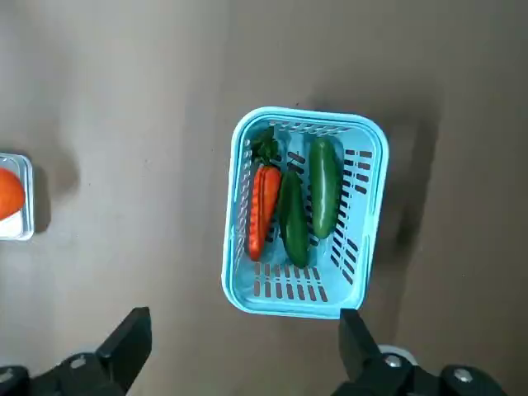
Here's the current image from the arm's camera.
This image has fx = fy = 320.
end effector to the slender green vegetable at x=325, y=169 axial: 372 mm
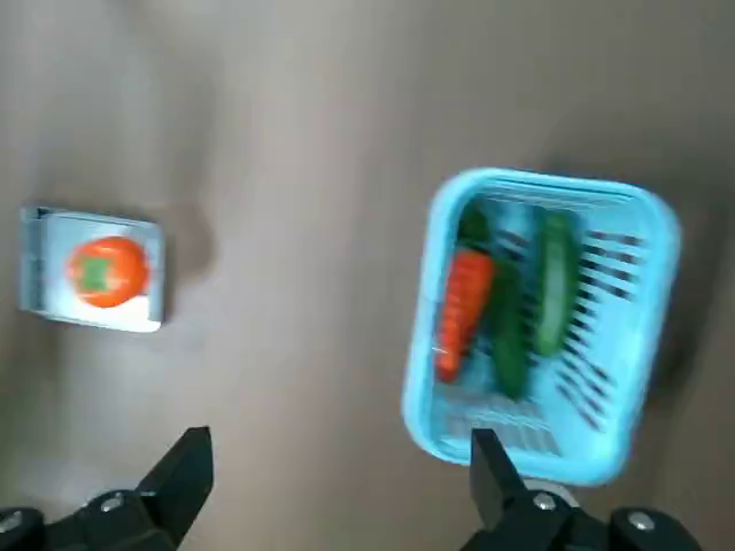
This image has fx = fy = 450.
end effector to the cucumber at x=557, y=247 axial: 345 mm
